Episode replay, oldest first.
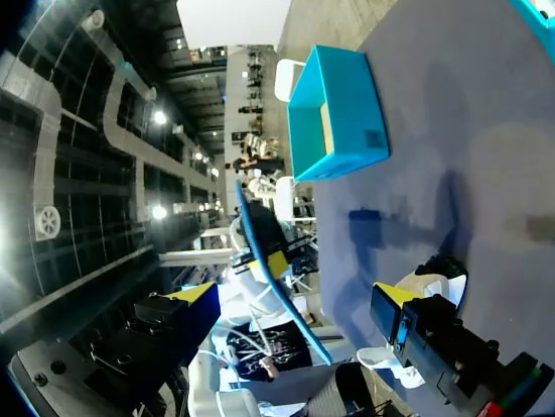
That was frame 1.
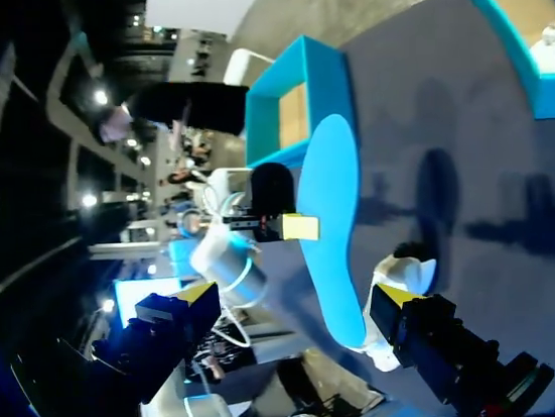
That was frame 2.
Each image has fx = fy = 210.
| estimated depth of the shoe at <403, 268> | 0.28 m |
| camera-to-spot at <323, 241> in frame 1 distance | 0.91 m |
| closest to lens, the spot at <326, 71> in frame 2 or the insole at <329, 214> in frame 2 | the insole at <329, 214> in frame 2 |
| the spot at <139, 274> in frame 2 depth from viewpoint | 4.95 m |
